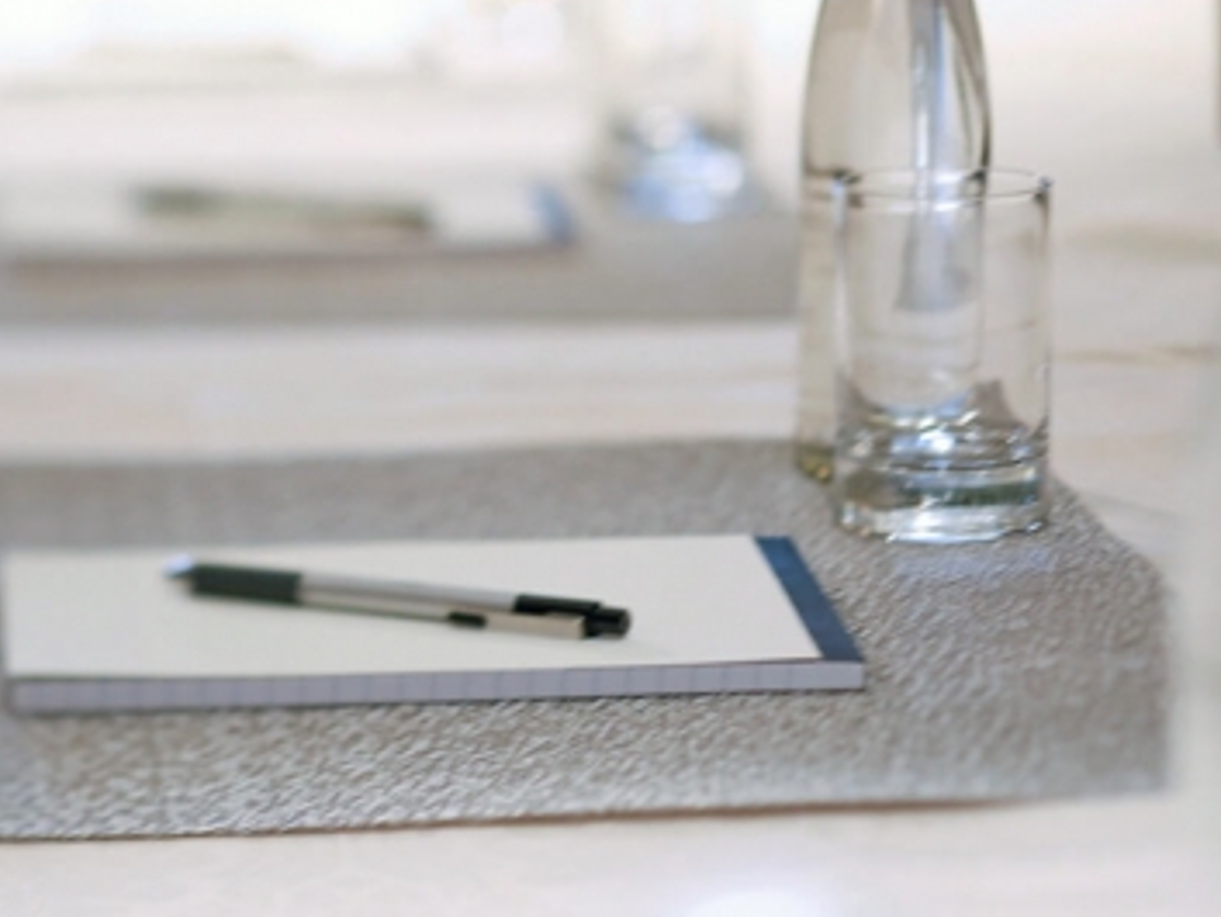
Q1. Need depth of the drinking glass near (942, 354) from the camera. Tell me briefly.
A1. It's about 1.36 m away.

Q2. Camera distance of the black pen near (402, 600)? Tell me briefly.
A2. The camera is 1.33 m from the black pen near (402, 600).

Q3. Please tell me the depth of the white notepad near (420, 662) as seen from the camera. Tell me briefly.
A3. About 1.29 m from the camera.

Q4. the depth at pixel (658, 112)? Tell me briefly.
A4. The camera is 1.98 m from pixel (658, 112).

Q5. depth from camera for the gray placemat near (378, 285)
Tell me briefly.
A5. Its depth is about 1.77 m.

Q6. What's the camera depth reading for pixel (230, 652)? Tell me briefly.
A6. It's 1.32 m away.

